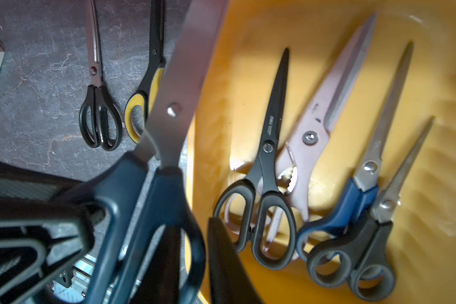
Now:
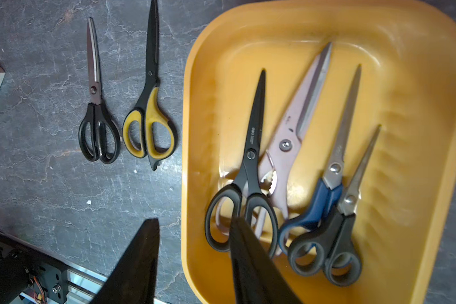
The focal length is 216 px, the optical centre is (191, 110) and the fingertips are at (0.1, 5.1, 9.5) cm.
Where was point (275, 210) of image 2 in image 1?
[293, 211]
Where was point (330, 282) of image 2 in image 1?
[355, 296]
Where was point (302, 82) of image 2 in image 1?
[335, 63]
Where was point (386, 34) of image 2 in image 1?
out of view
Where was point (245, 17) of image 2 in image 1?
out of view
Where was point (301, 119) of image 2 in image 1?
[331, 108]
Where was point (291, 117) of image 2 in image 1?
[319, 105]
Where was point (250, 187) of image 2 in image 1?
[265, 184]
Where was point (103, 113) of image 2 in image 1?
[104, 96]
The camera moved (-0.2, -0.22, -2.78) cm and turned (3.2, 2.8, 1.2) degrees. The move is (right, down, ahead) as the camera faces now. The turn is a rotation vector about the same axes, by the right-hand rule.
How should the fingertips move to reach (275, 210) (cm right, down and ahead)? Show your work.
In image 1: (293, 211)
Lens distortion: small
With the camera's turn undone = (293, 211) rotated by (-3.2, -2.8, -1.2) degrees = (285, 222)
Shift in y = 222 − 210 = 12 px
Pixels from centre = 222 − 110 = 112 px
Depth = (focal length × move down − pixels from centre × move ahead) / shift = (216 × (-0.22) − 112 × (-2.78)) / 12 = (-47.52 − (-311.36)) / 12 = 263.84 / 12 = 22.0 cm
Right of the camera ≈ 8.6 cm
Down from the camera ≈ 9.5 cm
Offset = (right, down, depth) − fingertips = (8.6, 9.5, 22.0) − (0.1, 5.1, 9.5) = (8.5, 4.4, 12.5) cm
Would the fingertips close on that exact spot? no
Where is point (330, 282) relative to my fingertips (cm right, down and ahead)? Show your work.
In image 1: (355, 296)
Lens distortion: small
With the camera's turn undone = (355, 296) rotated by (-3.2, -2.8, -1.2) degrees = (351, 307)
Shift in y = 307 − 282 = 25 px
Pixels from centre = 307 − 110 = 197 px
Depth = (focal length × move down − pixels from centre × move ahead) / shift = (216 × (-0.22) − 197 × (-2.78)) / 25 = (-47.52 − (-547.66)) / 25 = 500.14 / 25 = 20.0 cm
Right of the camera ≈ 12.9 cm
Down from the camera ≈ 14.9 cm
Offset = (right, down, depth) − fingertips = (12.9, 14.9, 20.0) − (0.1, 5.1, 9.5) = (12.8, 9.8, 10.5) cm
Would the fingertips close on that exact spot? no
